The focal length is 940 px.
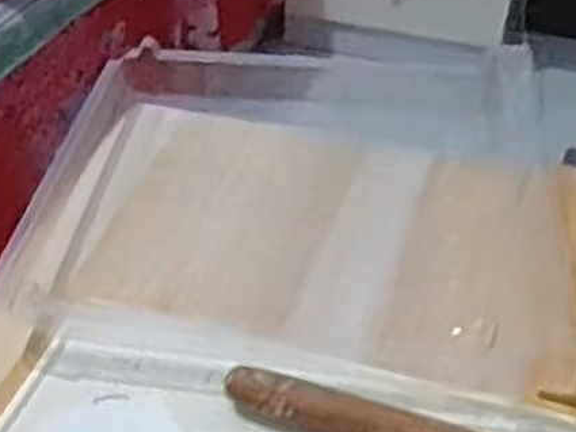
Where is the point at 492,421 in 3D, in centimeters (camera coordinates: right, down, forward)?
(11.9, 12.3, 58.3)

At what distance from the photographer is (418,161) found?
82.2 centimetres

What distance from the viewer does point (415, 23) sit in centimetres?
197.2

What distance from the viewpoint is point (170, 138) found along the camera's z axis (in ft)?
2.700

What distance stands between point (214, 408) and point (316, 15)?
154.5 cm

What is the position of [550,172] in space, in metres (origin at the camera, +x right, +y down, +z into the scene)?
(0.203, -0.032, 0.804)

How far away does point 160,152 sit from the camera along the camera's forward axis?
31.57 inches

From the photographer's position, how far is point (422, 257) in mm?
714

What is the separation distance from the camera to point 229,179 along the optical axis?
78.1 cm

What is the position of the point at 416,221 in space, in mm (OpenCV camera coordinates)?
(94, 5, 748)

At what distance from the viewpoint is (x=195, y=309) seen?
0.646 m

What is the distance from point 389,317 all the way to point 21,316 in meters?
0.252

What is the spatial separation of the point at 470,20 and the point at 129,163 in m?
1.248

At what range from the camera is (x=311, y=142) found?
846mm

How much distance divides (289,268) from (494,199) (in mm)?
179

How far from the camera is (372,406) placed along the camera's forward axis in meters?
0.550
